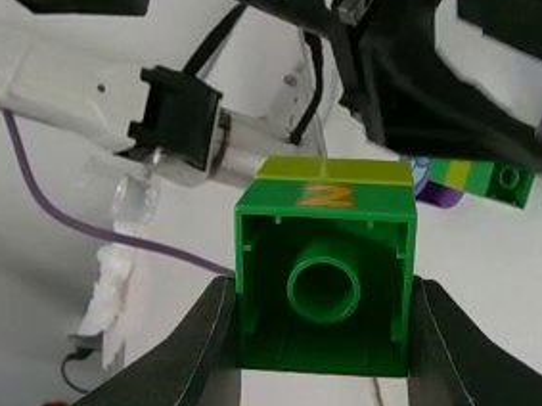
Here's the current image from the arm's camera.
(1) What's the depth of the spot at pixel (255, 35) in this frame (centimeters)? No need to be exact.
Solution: I'd say 87cm.
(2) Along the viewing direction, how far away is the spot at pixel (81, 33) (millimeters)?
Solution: Maybe 979mm.
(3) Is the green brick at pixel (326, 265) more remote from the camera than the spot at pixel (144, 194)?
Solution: no
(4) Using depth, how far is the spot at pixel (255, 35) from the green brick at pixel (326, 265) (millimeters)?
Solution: Approximately 756mm.
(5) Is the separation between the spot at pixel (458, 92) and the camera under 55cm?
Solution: yes
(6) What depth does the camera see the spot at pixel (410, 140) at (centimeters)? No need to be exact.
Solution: Its depth is about 33cm.
